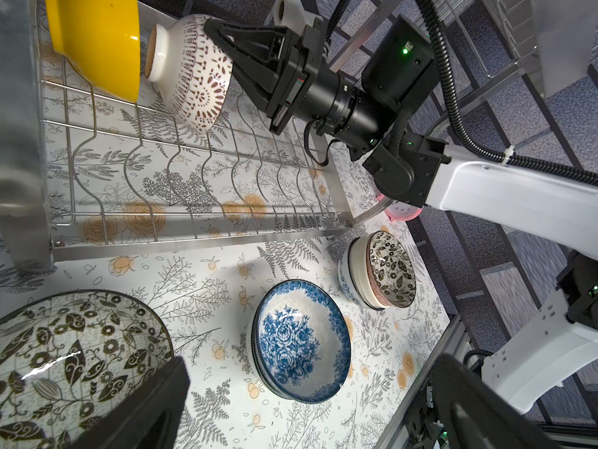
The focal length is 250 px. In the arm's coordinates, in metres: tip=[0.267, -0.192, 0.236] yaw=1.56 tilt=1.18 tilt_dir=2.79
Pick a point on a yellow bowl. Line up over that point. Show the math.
Yellow bowl: at (93, 27)
Going straight down, the gripper lands at: (160, 389)
Offset right in the image ≈ -0.149 m
Offset up in the image ≈ 0.228 m
Image right, in the arm's axes = (cos(yaw), sin(yaw)) = (cos(1.56), sin(1.56)) = (0.011, 1.000)
Image up, in the arm's axes = (-sin(yaw), cos(yaw)) = (-1.000, 0.011)
Move = offset right × image right + offset up × image up = -0.149 × (0.011, 1.000) + 0.228 × (-1.000, 0.011) = (-0.230, -0.146) m
Goal = tip + move = (0.267, -0.192) + (-0.230, -0.146) = (0.037, -0.338) m
Distance to move = √((-0.230)² + (-0.146)²) = 0.272 m
Lined up to begin with (within 0.02 m)? 0.272 ≥ 0.02, so no
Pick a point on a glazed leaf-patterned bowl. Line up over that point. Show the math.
Glazed leaf-patterned bowl: at (56, 363)
Going straight down, the gripper lands at: (160, 389)
Offset right in the image ≈ -0.080 m
Offset up in the image ≈ 0.013 m
Image right, in the arm's axes = (cos(yaw), sin(yaw)) = (cos(1.56), sin(1.56)) = (0.011, 1.000)
Image up, in the arm's axes = (-sin(yaw), cos(yaw)) = (-1.000, 0.011)
Move = offset right × image right + offset up × image up = -0.080 × (0.011, 1.000) + 0.013 × (-1.000, 0.011) = (-0.014, -0.080) m
Goal = tip + move = (0.267, -0.192) + (-0.014, -0.080) = (0.253, -0.272) m
Distance to move = √((-0.014)² + (-0.080)²) = 0.081 m
Lined up to begin with (within 0.02 m)? 0.081 ≥ 0.02, so no
